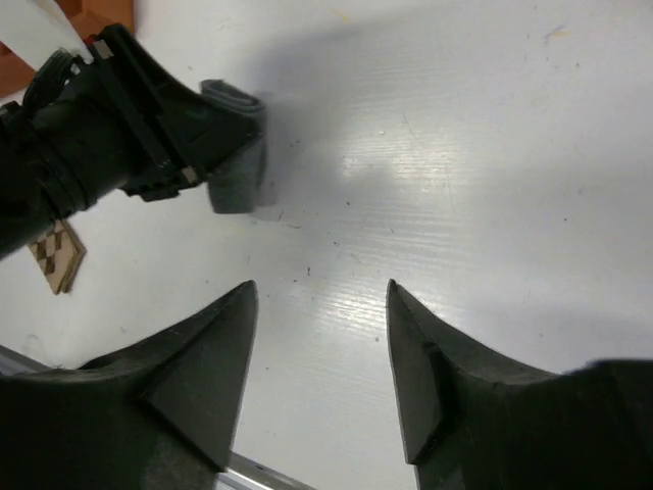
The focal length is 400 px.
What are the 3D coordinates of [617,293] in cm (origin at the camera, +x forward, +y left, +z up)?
(21.9, -15.7, -2.8)

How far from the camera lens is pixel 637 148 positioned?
211 mm

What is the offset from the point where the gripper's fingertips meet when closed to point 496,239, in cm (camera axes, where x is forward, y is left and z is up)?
(10.0, -10.6, 2.1)

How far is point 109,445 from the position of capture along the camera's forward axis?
59 millimetres

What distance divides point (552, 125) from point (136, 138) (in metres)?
0.244

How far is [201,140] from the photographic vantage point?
27.7 centimetres

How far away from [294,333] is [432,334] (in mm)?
248

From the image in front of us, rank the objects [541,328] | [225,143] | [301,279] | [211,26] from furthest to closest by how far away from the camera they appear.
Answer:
1. [211,26]
2. [301,279]
3. [225,143]
4. [541,328]

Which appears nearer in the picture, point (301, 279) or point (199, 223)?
point (301, 279)

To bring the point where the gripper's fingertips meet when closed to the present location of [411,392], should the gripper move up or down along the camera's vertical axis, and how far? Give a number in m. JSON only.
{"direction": "down", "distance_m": 0.021}

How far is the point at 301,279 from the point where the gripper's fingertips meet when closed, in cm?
17.6

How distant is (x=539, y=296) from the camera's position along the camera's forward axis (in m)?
0.239

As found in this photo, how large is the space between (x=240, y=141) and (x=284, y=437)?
0.248 m

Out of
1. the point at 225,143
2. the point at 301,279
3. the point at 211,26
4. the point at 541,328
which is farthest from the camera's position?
the point at 211,26

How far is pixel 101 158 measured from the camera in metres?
0.228

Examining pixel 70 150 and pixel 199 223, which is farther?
pixel 199 223

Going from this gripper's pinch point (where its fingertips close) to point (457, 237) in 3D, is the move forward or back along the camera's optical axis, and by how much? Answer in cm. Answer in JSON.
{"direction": "forward", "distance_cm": 11.2}

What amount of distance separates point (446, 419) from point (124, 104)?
235 mm

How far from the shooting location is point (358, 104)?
11.43 inches

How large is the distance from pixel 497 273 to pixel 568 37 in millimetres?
141

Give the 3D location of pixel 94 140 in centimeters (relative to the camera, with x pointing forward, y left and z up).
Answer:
(22.4, 13.5, 5.8)

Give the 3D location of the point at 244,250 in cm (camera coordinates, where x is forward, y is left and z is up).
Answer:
(35.2, 7.9, -0.7)

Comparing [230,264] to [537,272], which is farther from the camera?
[230,264]

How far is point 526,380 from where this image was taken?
0.062 metres

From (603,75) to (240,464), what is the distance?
0.406 metres

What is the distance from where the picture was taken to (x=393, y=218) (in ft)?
0.926

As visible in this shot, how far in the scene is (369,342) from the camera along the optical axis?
0.974 ft
